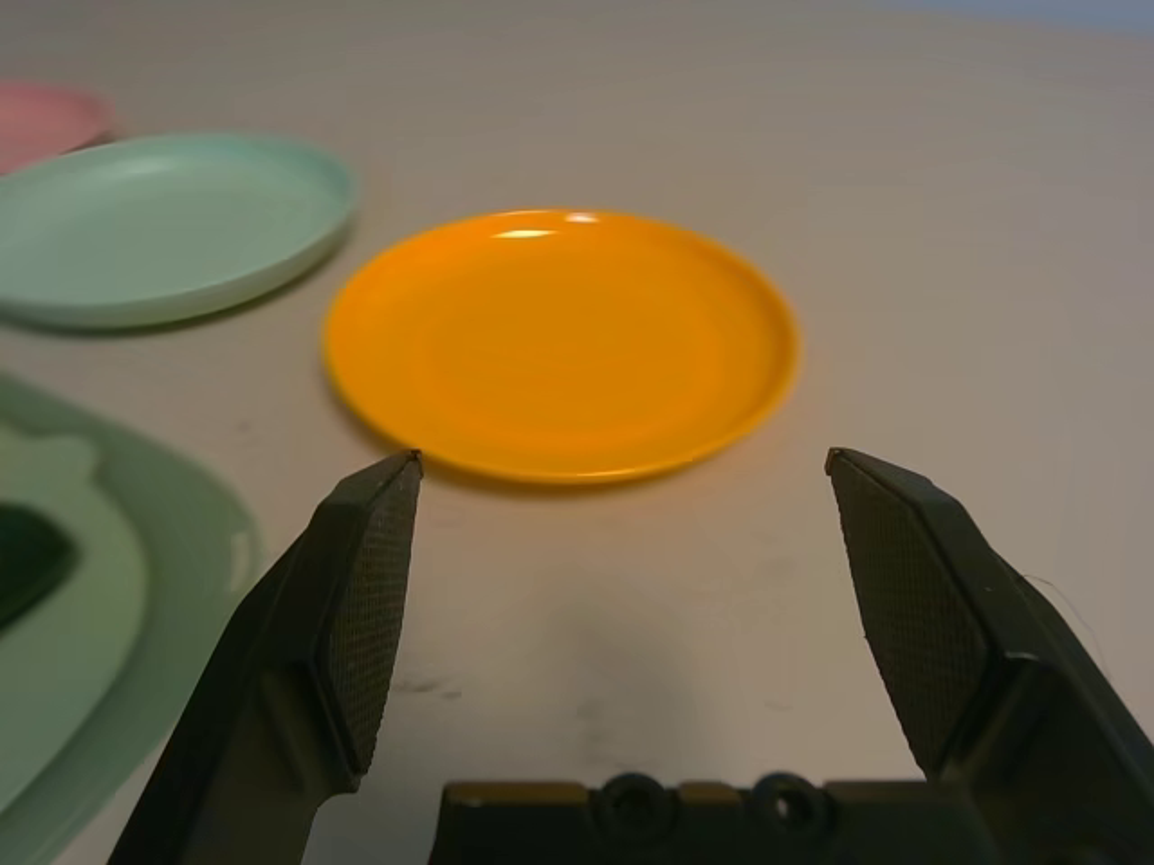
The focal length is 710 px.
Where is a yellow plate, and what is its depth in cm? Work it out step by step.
Location: (547, 346)
Edge pixels: (327, 346), (797, 346)
Apparent span = 797 - 327 = 470 px
Real span ≈ 18.9 cm
Depth = focal length × real span / apparent span = 710 × 18.9 / 470 = 28.6 cm
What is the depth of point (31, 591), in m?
0.217
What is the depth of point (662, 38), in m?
0.625
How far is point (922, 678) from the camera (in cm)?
9.2
